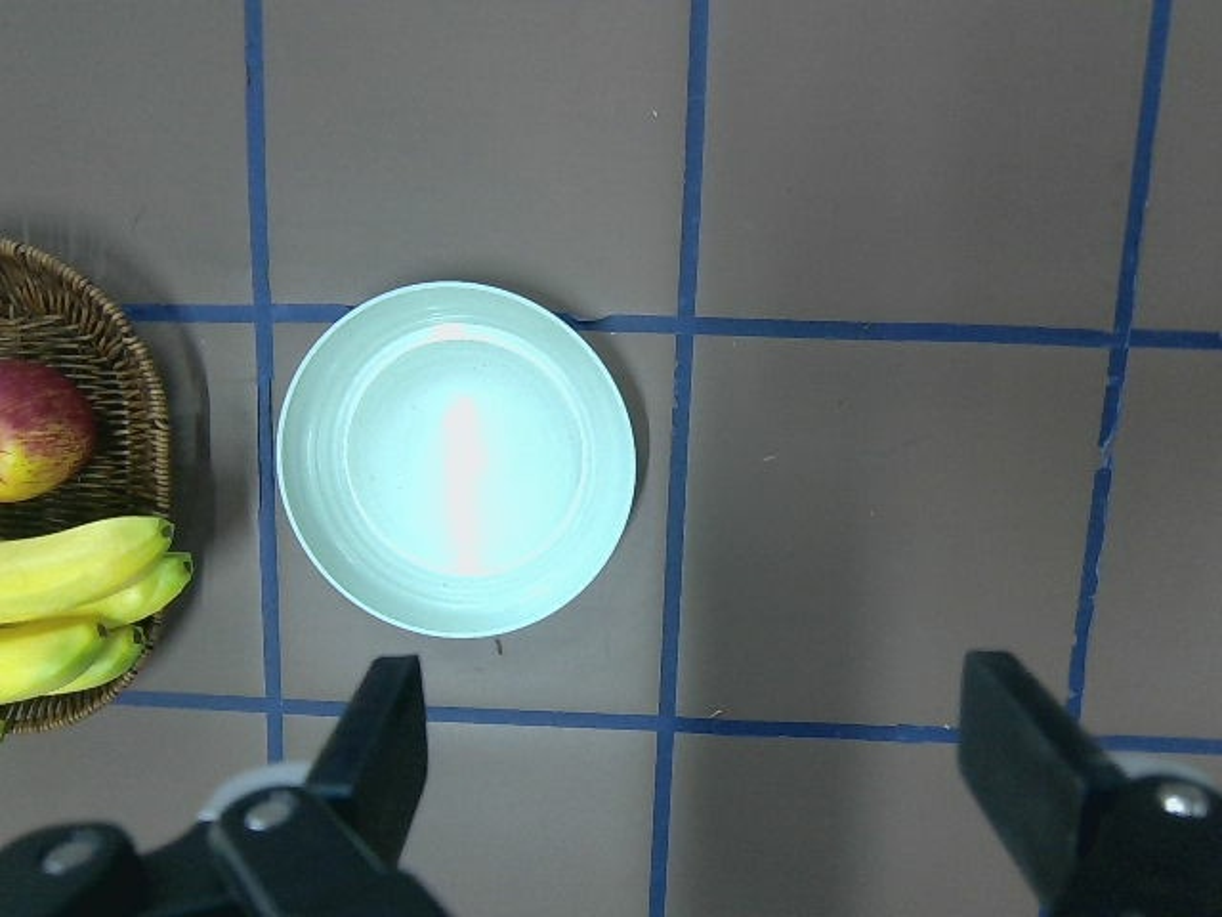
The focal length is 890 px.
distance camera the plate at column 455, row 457 51.0 cm
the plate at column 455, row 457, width 19.7 cm
